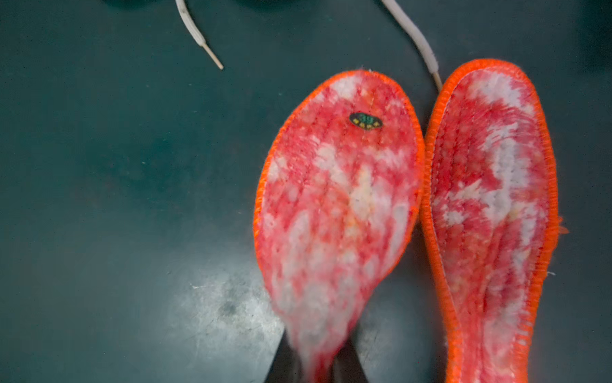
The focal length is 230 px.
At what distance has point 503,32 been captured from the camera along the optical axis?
0.147 m

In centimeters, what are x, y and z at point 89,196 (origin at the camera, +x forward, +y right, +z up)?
(16.4, -15.4, -0.3)

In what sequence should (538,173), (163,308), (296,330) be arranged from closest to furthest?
1. (296,330)
2. (538,173)
3. (163,308)

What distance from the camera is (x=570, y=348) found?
5.58 inches

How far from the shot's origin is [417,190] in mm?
88

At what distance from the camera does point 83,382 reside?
163 mm

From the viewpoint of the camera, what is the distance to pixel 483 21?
14.8cm

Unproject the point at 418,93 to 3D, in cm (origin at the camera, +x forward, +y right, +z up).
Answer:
(15.0, 7.4, 6.0)

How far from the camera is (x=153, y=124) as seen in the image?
0.162 m

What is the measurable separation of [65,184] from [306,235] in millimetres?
195

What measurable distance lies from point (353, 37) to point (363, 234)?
0.440 feet

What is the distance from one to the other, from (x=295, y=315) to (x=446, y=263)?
0.105m

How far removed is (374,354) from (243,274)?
9.9 centimetres

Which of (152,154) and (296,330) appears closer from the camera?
(296,330)

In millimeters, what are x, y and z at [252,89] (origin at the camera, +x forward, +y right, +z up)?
(157, -36, 65)

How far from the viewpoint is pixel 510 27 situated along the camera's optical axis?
0.146 m

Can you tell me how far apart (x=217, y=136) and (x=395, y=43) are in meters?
0.133

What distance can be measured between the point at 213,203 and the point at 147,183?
0.161 ft

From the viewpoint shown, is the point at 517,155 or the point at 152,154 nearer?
the point at 517,155

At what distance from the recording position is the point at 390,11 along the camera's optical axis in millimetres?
150

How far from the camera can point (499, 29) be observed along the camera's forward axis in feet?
0.482

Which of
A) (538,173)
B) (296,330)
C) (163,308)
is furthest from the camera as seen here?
(163,308)

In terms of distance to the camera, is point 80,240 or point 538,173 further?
point 80,240
